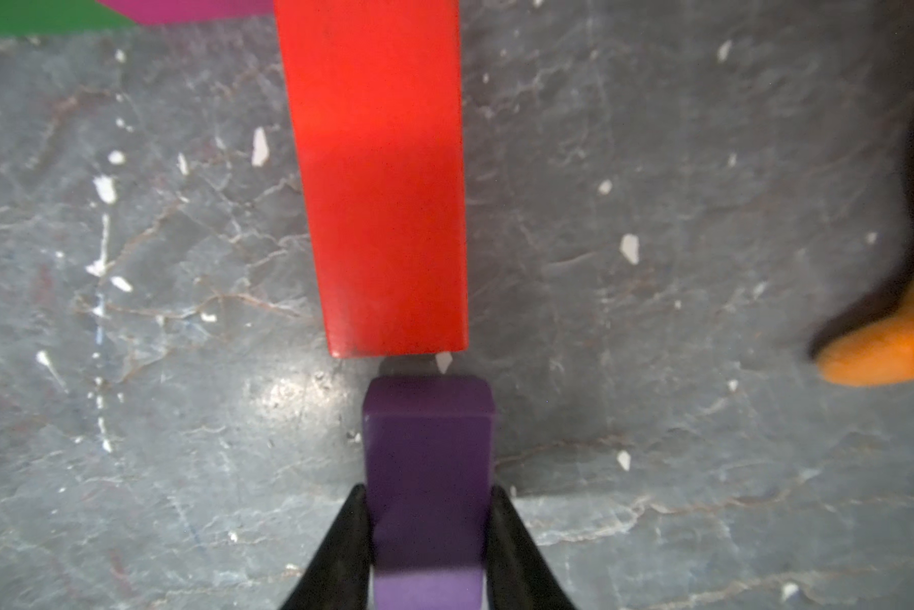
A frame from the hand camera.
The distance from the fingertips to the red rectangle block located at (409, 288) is 0.061 meters.
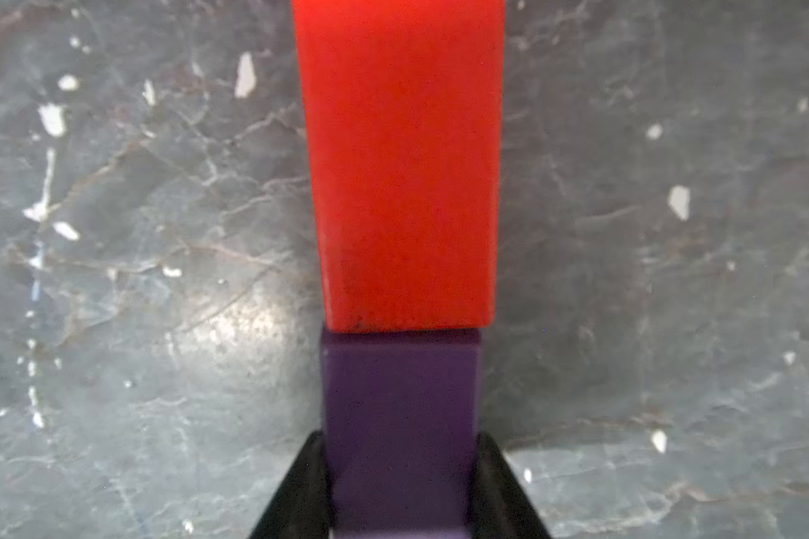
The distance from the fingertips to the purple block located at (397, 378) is 0.031 meters.
